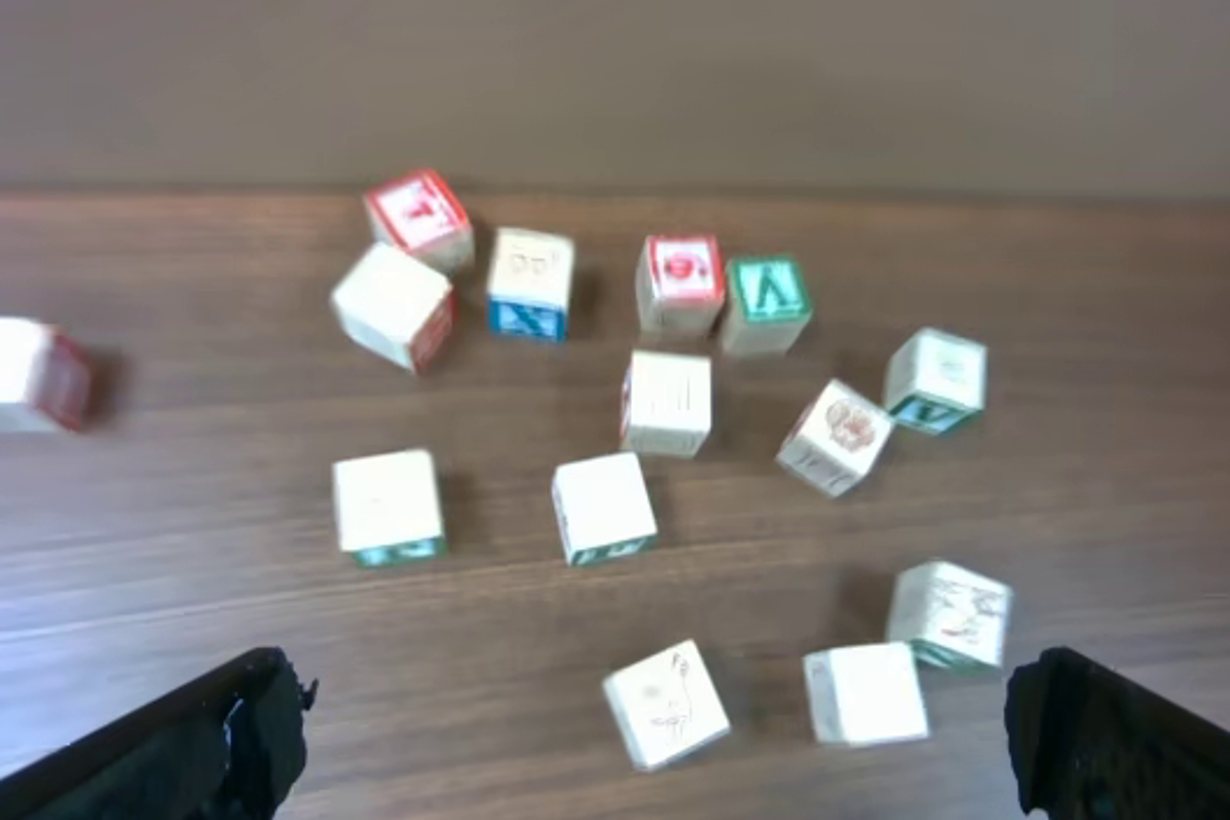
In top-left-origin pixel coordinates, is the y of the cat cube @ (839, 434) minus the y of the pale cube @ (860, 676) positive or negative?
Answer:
Negative
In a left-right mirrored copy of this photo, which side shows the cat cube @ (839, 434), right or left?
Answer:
Left
